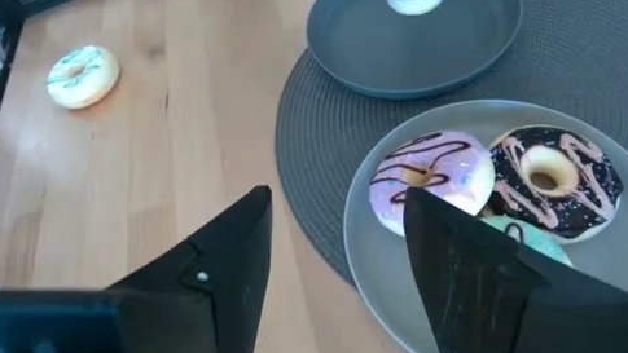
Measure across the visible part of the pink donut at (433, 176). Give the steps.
Physical size ≈ 8.3 cm
Edge pixels: (368, 197), (492, 163)
Size in the image = √((492 - 368)² + (197 - 163)²) = 129 px
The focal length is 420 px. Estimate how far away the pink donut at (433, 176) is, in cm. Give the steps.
Depth = focal length × physical size / size in the image = 420 × 8.3 / 129 = 27.0 cm
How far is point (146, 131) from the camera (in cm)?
43.8
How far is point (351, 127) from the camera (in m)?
0.369
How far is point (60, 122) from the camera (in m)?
0.486
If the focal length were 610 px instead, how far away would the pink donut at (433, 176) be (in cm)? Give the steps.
Depth = focal length × physical size / size in the image = 610 × 8.3 / 129 = 39.2 cm
